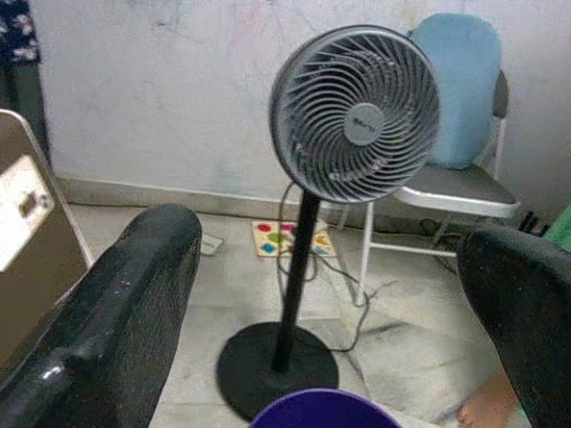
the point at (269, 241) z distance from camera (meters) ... 1.45
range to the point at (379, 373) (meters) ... 1.05
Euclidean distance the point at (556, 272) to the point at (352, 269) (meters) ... 1.34
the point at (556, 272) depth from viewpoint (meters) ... 0.07
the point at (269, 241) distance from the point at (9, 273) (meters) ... 1.14
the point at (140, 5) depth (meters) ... 1.22
